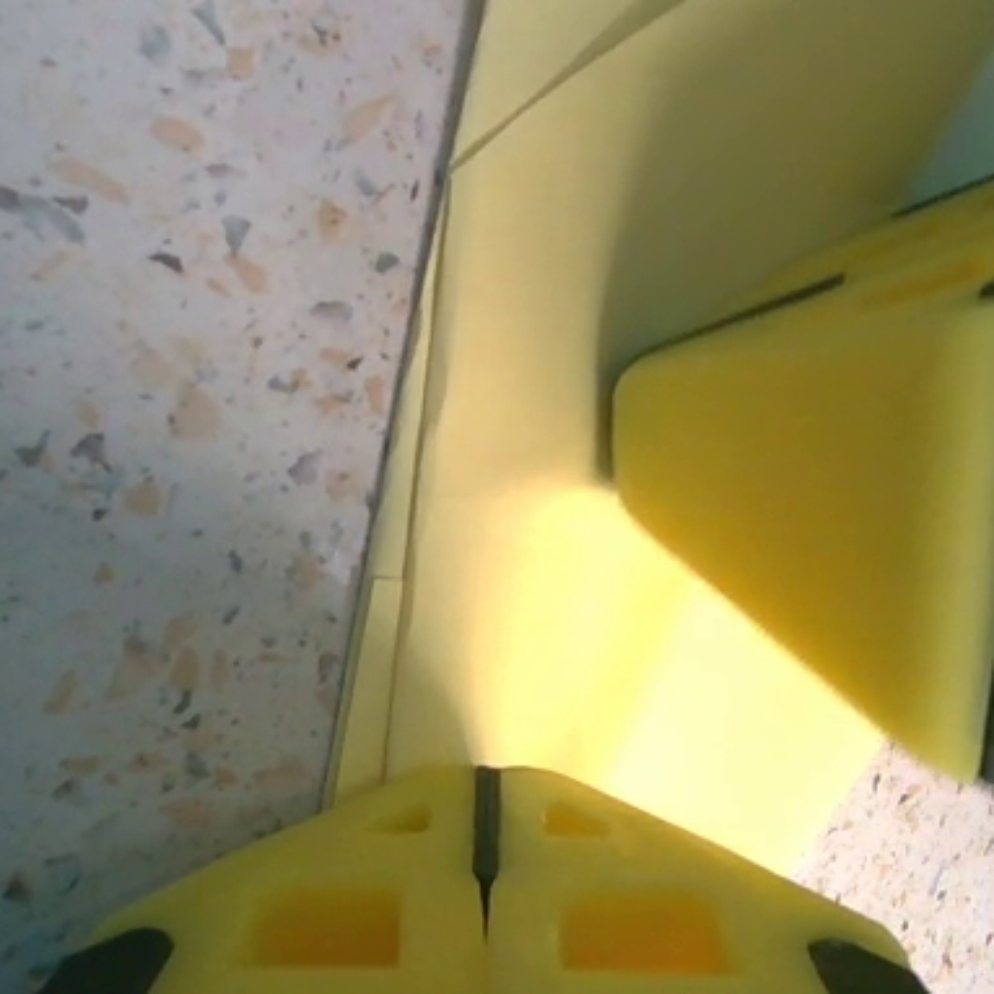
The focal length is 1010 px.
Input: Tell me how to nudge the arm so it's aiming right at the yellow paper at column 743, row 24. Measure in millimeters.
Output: right: 25, then up: 65
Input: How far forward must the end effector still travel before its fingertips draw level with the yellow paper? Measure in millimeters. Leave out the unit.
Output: 41
